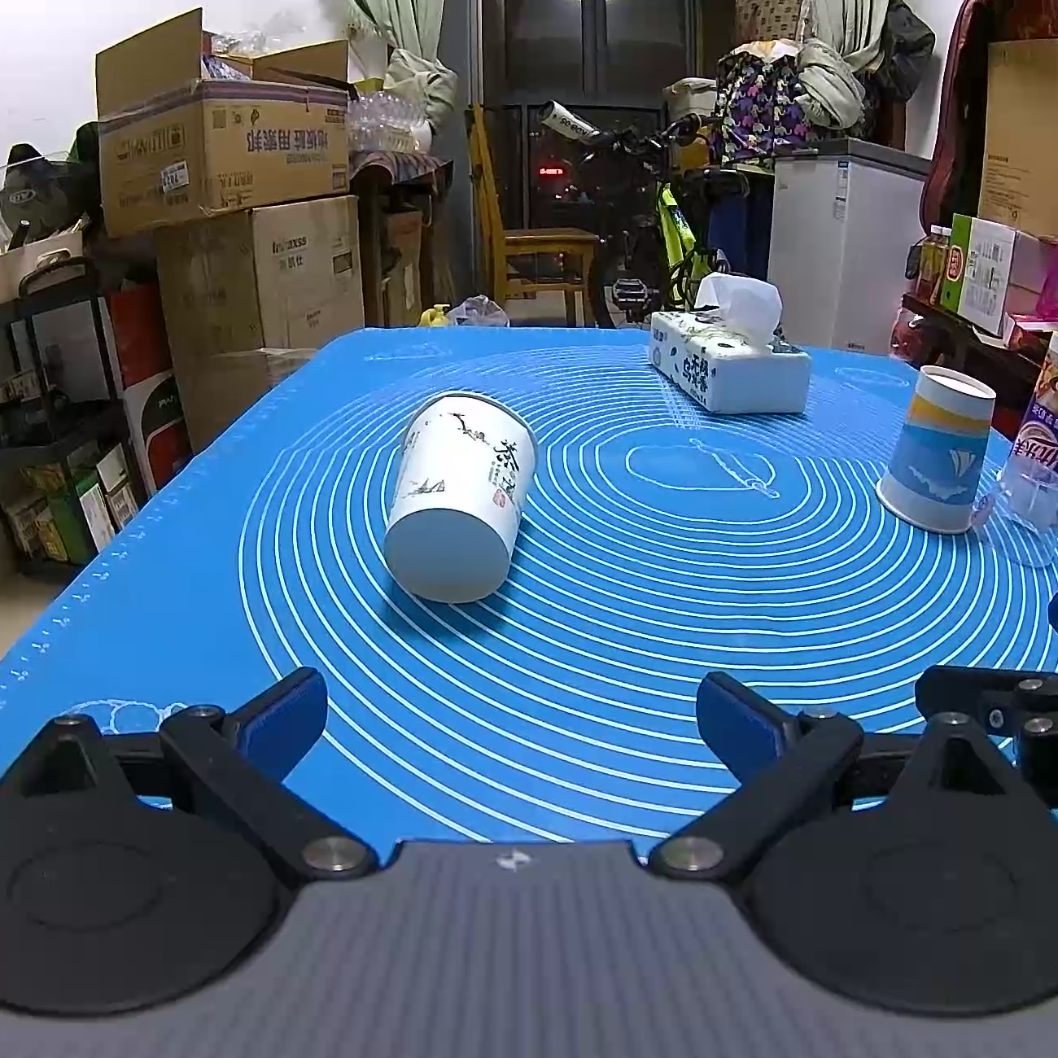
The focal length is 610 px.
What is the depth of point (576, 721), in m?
0.20
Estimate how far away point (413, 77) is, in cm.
142.2
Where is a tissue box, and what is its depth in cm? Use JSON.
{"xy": [728, 376], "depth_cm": 41.2}
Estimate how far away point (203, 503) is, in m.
0.33
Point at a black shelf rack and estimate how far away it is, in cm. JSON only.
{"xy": [96, 420], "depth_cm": 86.6}
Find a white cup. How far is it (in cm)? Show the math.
Location: (466, 468)
Edges: (396, 482), (521, 514)
Size in the image = √((521 - 396)² + (514 - 482)²) = 129 px
Real size ≈ 5.2 cm
Distance from the camera = focal length · real size / size in the image = 610 · 5.2 / 129 = 24.6 cm
